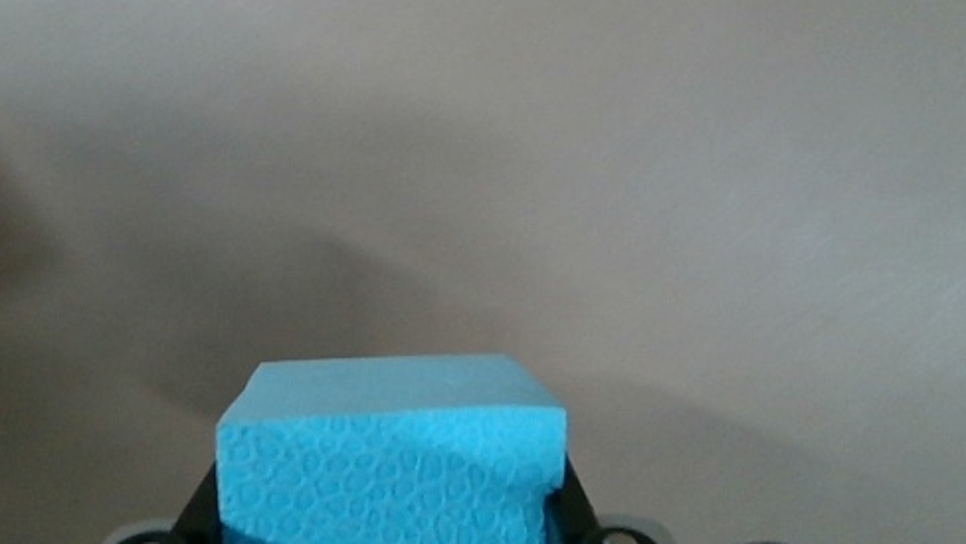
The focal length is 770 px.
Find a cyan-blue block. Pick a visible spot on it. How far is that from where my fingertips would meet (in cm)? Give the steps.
Where the fingertips would meet: pixel (397, 467), depth ≈ 16.4 cm
Cyan-blue block: pixel (388, 481), depth ≈ 12.3 cm
Ahead = object depth − fingertip depth = 12.3 − 16.4 = -4.1 cm
Right of the fingertips ≈ 0.1 cm
Down from the fingertips ≈ -1.2 cm
Straight-line distance = √(ahead² + right² + down²) = √((-4.1)² + 0.1² + (-1.2)²) = 4.3 cm
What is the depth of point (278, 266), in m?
0.276
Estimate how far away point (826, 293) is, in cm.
25.3
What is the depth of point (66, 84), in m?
0.283
